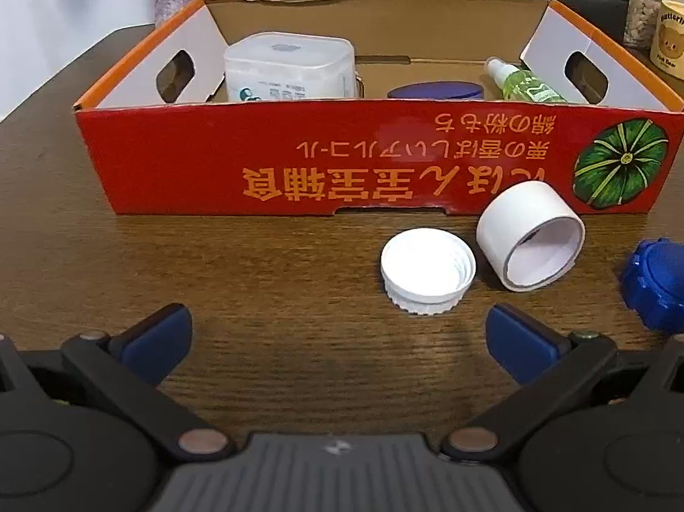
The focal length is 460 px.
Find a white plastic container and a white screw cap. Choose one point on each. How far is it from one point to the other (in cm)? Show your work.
White plastic container: at (289, 71), depth ~ 20.9 cm
White screw cap: at (428, 270), depth ~ 19.4 cm
Gap in the image plane ~ 10.9 cm
Depth gap = 20.9 - 19.4 = 1.5 cm
Distance = sqrt(gap in the image plane**2 + depth gap**2) = sqrt(10.9**2 + 1.5**2) = 11.0 cm
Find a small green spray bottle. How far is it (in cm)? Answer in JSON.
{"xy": [520, 81], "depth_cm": 31.8}
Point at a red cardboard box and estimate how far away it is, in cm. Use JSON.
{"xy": [381, 168], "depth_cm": 22.5}
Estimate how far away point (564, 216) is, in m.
0.179
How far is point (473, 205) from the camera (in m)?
0.239
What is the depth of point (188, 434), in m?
0.061
